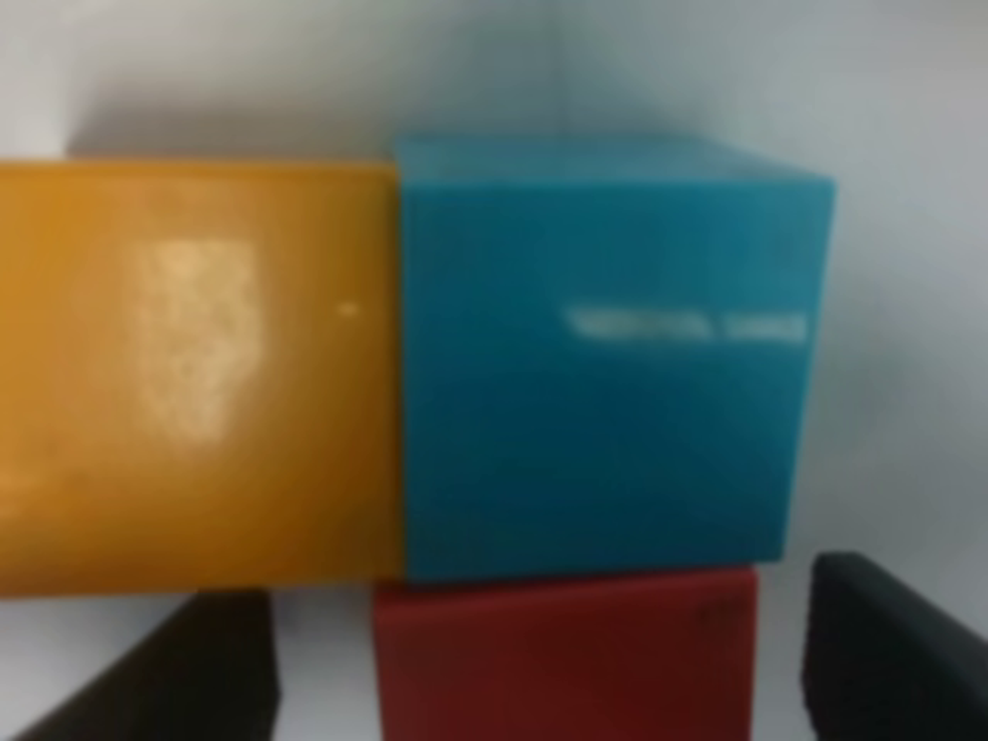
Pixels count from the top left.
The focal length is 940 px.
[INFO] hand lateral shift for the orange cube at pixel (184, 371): Left by 33 mm
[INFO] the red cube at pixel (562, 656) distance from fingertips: 19 mm
